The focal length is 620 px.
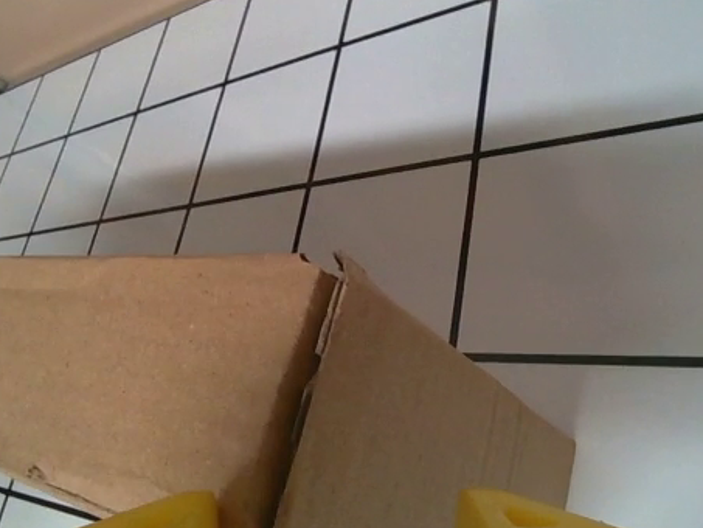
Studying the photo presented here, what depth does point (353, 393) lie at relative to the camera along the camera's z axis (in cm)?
10.9

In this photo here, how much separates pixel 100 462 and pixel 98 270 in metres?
0.045

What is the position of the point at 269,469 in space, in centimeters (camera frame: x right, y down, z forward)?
(-1.3, 3.3, 9.8)

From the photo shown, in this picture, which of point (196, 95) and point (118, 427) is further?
point (196, 95)

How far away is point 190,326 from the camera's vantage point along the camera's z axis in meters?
0.119

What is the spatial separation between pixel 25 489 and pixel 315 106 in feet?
1.000

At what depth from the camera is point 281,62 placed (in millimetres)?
417

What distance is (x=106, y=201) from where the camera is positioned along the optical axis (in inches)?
18.40

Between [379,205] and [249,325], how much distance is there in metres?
0.214

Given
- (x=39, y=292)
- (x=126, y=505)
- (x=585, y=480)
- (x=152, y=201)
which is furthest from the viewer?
(x=152, y=201)

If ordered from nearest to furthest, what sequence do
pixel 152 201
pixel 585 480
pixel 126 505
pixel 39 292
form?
pixel 126 505 → pixel 39 292 → pixel 585 480 → pixel 152 201

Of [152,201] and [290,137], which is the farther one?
[152,201]

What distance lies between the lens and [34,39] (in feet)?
2.156

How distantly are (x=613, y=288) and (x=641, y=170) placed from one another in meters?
0.052

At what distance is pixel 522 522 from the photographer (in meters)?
0.078

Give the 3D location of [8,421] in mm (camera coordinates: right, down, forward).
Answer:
(-81, 37, 139)

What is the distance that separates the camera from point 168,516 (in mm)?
78

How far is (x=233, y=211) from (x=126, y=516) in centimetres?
31.2

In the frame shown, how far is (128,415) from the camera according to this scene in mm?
118

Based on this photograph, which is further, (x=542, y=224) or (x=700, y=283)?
(x=542, y=224)

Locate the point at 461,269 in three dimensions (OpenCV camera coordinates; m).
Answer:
(0.049, 0.003, 0.277)

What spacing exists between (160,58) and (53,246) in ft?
0.588

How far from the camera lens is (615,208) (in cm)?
25.2
